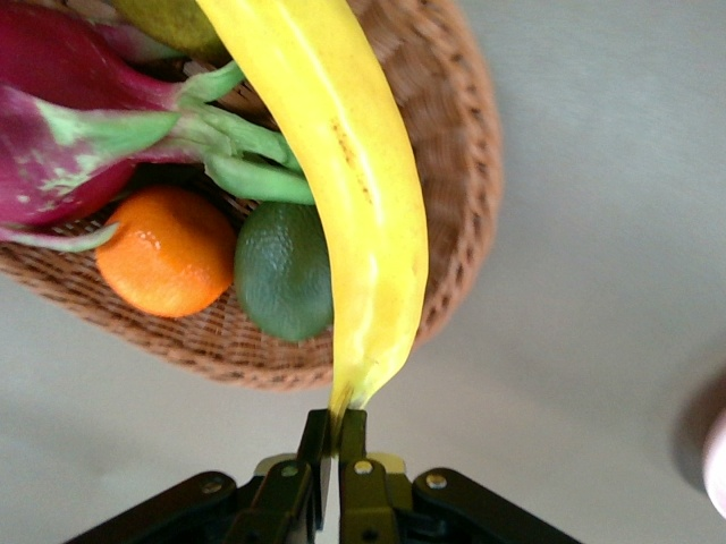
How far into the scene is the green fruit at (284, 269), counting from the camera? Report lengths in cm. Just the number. 21.5
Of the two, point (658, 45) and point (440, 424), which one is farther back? point (440, 424)
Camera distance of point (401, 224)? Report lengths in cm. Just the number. 14.0
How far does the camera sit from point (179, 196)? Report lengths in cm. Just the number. 23.2
